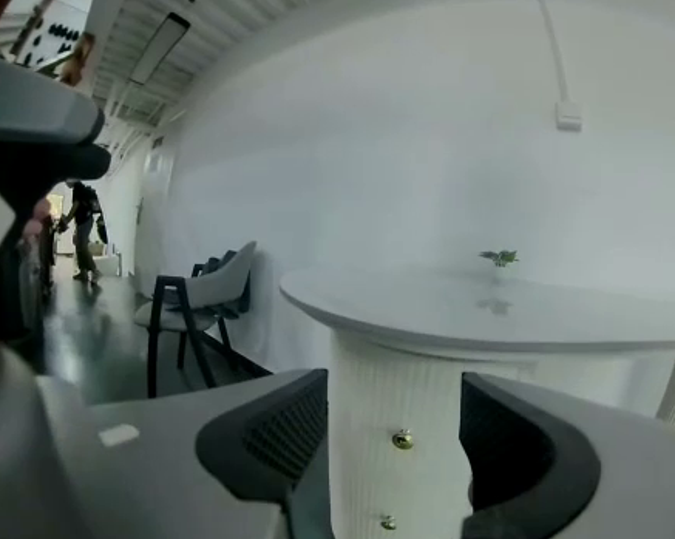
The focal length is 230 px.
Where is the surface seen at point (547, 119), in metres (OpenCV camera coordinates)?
(0.647, -0.494, 0.463)

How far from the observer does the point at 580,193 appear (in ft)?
1.415

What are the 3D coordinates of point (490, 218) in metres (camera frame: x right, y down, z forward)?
(0.466, -0.159, 0.602)

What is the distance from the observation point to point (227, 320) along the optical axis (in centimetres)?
142.7

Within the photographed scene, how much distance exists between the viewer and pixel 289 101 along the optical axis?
3.659ft

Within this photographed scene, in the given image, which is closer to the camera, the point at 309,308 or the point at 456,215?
the point at 309,308

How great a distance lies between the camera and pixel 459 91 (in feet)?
2.056

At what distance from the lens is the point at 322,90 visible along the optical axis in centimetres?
98.6

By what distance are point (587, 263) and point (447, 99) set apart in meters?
0.744

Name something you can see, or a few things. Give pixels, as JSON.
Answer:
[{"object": "chair", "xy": [204, 306]}, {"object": "pedestal", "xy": [393, 485]}]

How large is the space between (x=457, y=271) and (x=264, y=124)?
1.296 meters

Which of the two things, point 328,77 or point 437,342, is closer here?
point 437,342

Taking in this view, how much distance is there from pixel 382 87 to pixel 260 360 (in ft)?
4.781

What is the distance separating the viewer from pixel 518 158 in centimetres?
53.7

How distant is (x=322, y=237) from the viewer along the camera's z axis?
3.209 ft

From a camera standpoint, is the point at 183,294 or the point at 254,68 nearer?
the point at 183,294

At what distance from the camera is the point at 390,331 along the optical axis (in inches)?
6.82

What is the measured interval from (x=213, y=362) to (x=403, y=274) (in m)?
1.303
